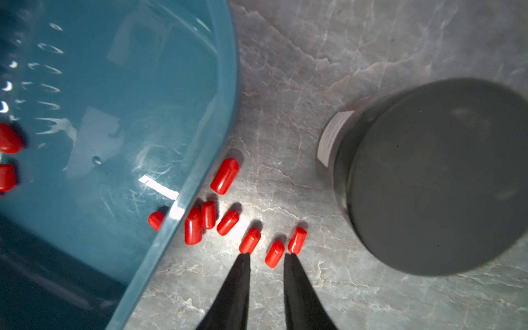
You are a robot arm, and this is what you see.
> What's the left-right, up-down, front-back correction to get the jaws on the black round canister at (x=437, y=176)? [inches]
2.3 inches right, 2.1 inches up, 0.3 inches back
